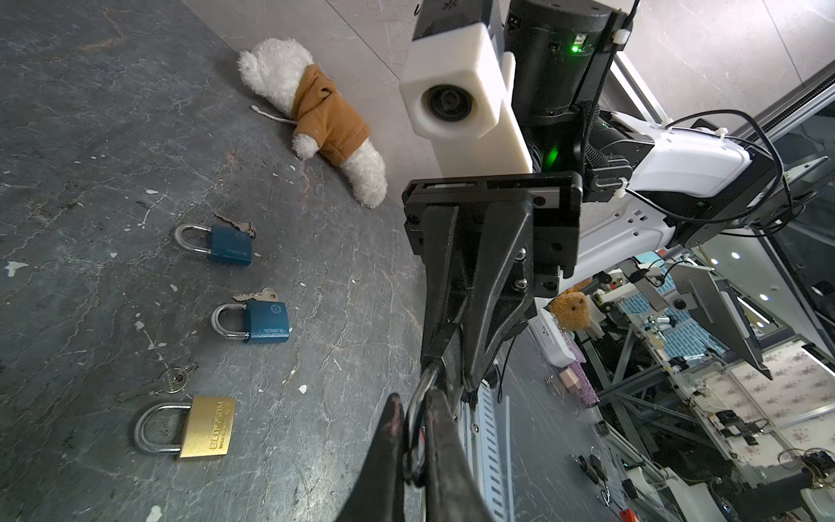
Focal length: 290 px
Question: If I stand where the camera is, which way do I move my hand to go from the brass padlock at column 205, row 427 to the shackle at column 425, row 383, right or left?
Answer: Right.

Question: Would `dist(the shackle at column 425, row 383) < dist(the brass padlock at column 205, row 427)` evaluate to true, with dist measured from the camera?
Answer: Yes.

Question: Does the brass padlock at column 205, row 427 fall short of being as far from the camera as the shackle at column 425, row 383?
Answer: No.

Question: If the arm on the image's right takes whichever of the two is further right, which does it take, the shackle at column 425, row 383 or the brass padlock at column 205, row 427?
Answer: The shackle.

